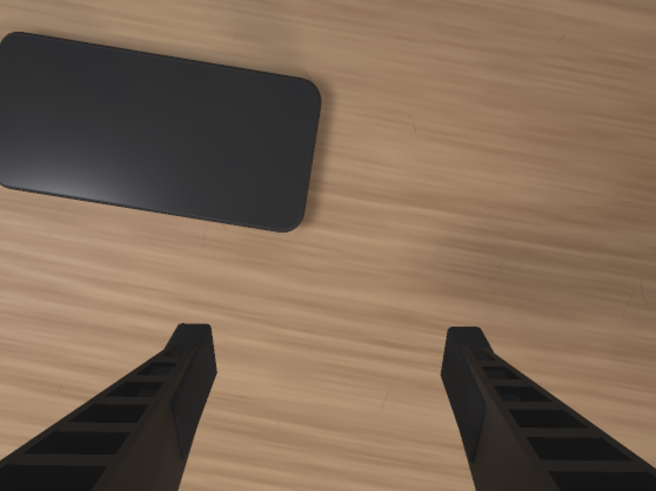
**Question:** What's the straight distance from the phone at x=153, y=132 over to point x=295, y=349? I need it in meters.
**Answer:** approx. 0.129 meters

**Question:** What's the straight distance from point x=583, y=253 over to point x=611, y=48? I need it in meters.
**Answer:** approx. 0.100 meters

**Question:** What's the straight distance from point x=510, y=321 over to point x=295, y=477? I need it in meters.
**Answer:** approx. 0.143 meters

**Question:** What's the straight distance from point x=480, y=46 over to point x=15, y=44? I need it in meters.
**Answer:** approx. 0.218 meters

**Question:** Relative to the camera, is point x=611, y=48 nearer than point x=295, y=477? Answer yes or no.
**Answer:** yes

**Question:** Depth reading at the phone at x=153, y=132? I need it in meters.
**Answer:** approx. 0.187 meters

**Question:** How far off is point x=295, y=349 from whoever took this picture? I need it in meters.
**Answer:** approx. 0.210 meters

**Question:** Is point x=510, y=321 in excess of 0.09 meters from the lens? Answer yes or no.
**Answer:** yes

